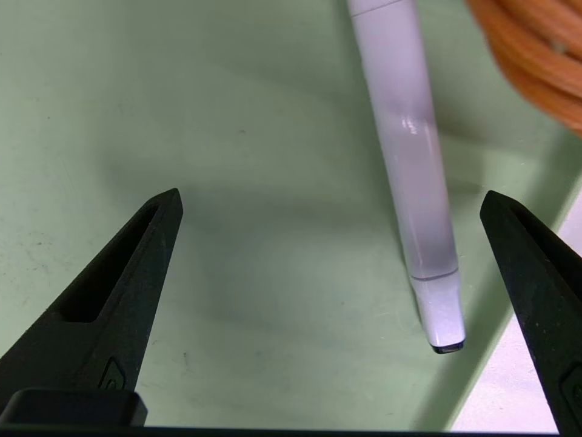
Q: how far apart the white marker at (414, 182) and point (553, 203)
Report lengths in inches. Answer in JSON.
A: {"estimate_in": 2.2}
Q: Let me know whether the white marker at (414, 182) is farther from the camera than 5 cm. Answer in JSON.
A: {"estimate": true}
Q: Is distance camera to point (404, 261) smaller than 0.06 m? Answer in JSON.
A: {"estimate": false}
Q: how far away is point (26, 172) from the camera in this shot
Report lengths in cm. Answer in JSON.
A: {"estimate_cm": 13.4}
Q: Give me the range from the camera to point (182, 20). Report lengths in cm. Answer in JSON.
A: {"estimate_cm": 11.7}
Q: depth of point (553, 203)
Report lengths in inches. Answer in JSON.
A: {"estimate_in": 5.1}
